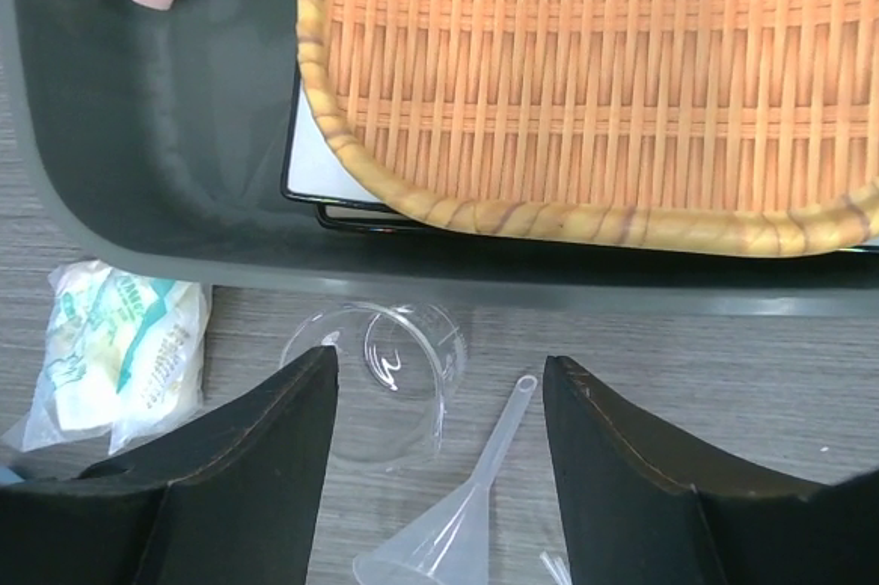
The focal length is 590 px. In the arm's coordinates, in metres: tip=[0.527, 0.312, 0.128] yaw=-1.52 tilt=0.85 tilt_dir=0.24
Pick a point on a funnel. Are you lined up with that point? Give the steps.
Funnel: pixel (427, 575)
Spot straight below the gripper: (494, 330)
Error right in the image ~ -0.030 m
Error up in the image ~ -0.112 m
Image right, in the arm's axes = (cos(yaw), sin(yaw)) = (cos(-1.52), sin(-1.52)) = (0.051, -0.999)
Image up, in the arm's axes = (-sin(yaw), cos(yaw)) = (0.999, 0.051)
Move = error right * image right + error up * image up = -0.030 * (0.051, -0.999) + (-0.112) * (0.999, 0.051) = (-0.113, 0.024) m
New position = tip + move = (0.527, 0.312) + (-0.113, 0.024) = (0.414, 0.336) m
Distance to move = sqrt((-0.113)**2 + 0.024**2) = 0.116 m
Lined up (within 0.02 m)? 0.116 >= 0.02, so no
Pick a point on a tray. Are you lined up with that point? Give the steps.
Tray: pixel (698, 95)
Spot straight below the gripper: (494, 330)
Error right in the image ~ 0.068 m
Error up in the image ~ 0.076 m
Image right, in the arm's axes = (cos(yaw), sin(yaw)) = (cos(-1.52), sin(-1.52)) = (0.051, -0.999)
Image up, in the arm's axes = (-sin(yaw), cos(yaw)) = (0.999, 0.051)
Move = error right * image right + error up * image up = 0.068 * (0.051, -0.999) + 0.076 * (0.999, 0.051) = (0.079, -0.064) m
New position = tip + move = (0.527, 0.312) + (0.079, -0.064) = (0.606, 0.248) m
Distance to move = sqrt(0.079**2 + (-0.064)**2) = 0.102 m
Lined up (within 0.02 m)? 0.102 >= 0.02, so no
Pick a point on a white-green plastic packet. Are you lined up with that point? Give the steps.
White-green plastic packet: pixel (119, 376)
Spot straight below the gripper: (494, 330)
Error right in the image ~ -0.166 m
Error up in the image ~ -0.023 m
Image right, in the arm's axes = (cos(yaw), sin(yaw)) = (cos(-1.52), sin(-1.52)) = (0.051, -0.999)
Image up, in the arm's axes = (-sin(yaw), cos(yaw)) = (0.999, 0.051)
Move = error right * image right + error up * image up = -0.166 * (0.051, -0.999) + (-0.023) * (0.999, 0.051) = (-0.031, 0.165) m
New position = tip + move = (0.527, 0.312) + (-0.031, 0.165) = (0.496, 0.477) m
Distance to move = sqrt((-0.031)**2 + 0.165**2) = 0.168 m
Lined up (within 0.02 m)? 0.168 >= 0.02, so no
